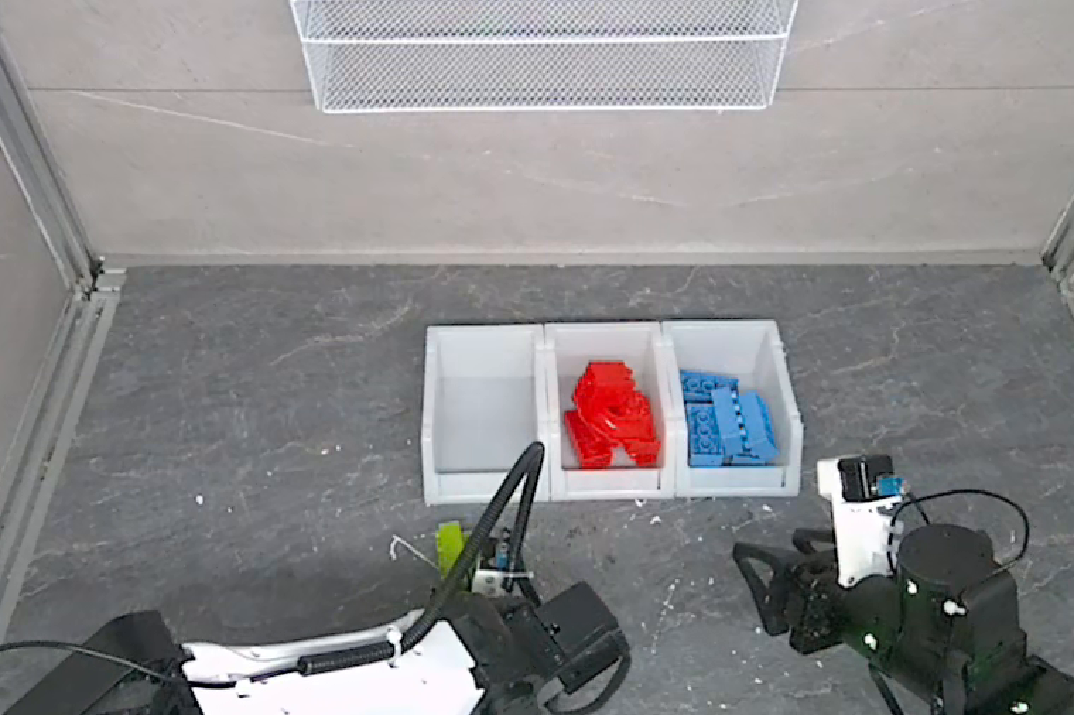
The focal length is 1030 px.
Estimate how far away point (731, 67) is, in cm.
99.6
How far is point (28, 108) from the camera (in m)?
1.10
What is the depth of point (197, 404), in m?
1.10
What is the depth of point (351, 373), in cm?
112.9
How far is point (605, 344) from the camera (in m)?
1.06
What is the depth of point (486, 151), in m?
1.16
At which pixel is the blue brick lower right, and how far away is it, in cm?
(731, 426), 101.3 cm
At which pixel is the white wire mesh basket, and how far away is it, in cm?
(684, 27), 90.3 cm
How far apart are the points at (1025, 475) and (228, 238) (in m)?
0.93
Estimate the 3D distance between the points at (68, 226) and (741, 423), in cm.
79.9
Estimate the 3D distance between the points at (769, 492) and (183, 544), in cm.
57.4
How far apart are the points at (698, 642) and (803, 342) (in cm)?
38.8
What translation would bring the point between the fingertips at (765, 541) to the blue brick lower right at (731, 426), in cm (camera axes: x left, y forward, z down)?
-0.6, 17.1, -8.2
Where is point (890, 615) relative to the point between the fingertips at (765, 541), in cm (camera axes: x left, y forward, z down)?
-5.7, -12.9, 2.7
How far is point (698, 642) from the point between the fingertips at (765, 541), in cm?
14.5
